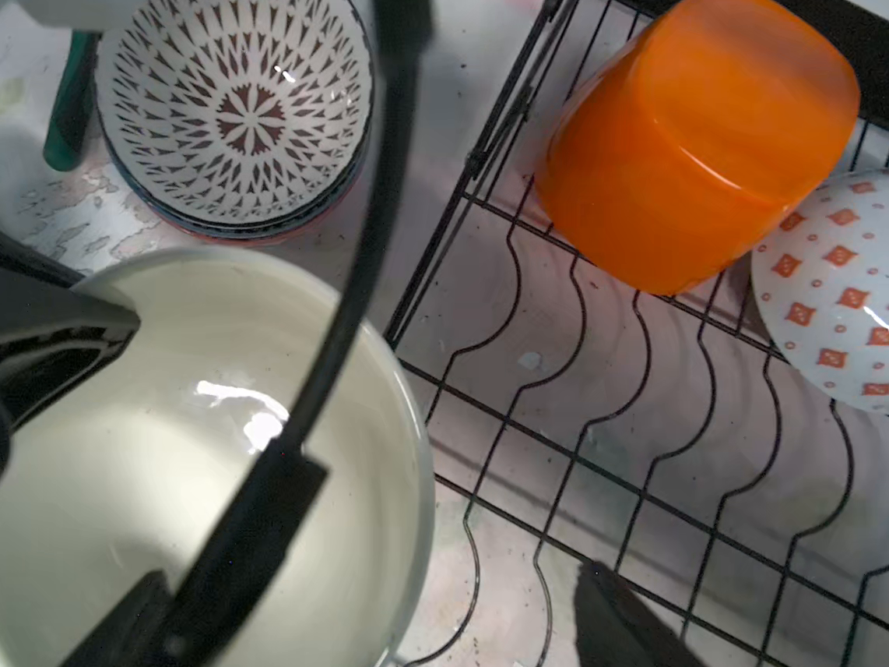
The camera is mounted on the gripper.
1. In which direction, right or left, would the dish rack at (x=855, y=555) travel across the frame if it were taken away from the middle?
right
2. If I poke the dish rack at (x=855, y=555) on its left side, will it slide toward the centre of the photo?
no
